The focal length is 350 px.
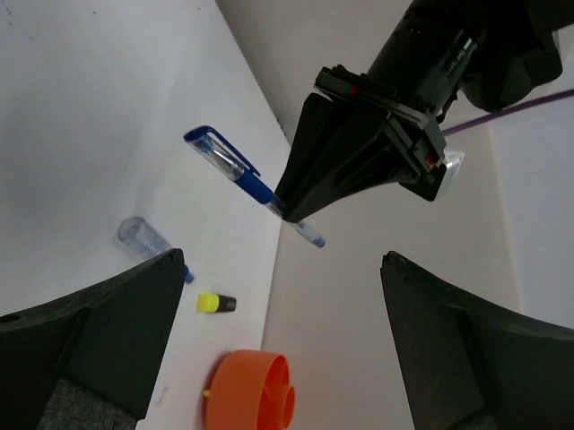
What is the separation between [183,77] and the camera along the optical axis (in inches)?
18.24

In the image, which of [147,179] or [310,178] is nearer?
[310,178]

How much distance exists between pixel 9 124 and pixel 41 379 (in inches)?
10.79

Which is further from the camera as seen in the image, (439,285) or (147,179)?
(147,179)

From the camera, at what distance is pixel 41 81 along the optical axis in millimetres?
284

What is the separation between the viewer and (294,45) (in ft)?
2.159

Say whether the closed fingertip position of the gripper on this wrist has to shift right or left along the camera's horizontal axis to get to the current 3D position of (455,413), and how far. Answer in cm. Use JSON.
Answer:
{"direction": "right", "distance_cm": 4.3}

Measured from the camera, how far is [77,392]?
0.078 meters

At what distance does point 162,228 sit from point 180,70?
209mm

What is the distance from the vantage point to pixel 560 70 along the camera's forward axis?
246mm

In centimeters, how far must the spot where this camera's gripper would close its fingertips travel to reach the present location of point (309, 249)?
65.0

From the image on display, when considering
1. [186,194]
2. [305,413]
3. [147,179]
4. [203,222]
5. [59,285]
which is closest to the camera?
[59,285]

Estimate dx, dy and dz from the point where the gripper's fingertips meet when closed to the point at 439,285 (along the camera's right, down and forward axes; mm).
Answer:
(48, 2, -47)

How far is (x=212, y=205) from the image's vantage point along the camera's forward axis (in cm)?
54.0

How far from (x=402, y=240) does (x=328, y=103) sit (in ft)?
1.876

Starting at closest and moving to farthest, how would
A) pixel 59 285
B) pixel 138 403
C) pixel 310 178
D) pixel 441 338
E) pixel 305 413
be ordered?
1. pixel 441 338
2. pixel 138 403
3. pixel 310 178
4. pixel 59 285
5. pixel 305 413

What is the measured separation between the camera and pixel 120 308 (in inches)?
3.79

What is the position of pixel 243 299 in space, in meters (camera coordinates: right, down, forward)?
(-0.095, 0.161, 0.650)

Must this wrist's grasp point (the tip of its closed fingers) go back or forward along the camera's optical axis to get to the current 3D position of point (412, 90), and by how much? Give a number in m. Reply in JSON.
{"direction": "forward", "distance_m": 0.071}

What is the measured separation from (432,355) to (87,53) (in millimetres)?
375

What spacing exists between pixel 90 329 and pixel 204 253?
1.477 feet

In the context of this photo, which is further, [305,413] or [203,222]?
[305,413]

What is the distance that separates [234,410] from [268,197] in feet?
1.380

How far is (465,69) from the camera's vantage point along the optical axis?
0.232 m

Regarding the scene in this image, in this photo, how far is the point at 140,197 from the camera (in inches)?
15.49

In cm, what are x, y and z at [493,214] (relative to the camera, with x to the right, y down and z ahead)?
(39.9, 0.4, 70.1)

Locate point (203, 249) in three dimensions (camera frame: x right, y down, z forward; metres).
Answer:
(-0.135, 0.054, 0.517)
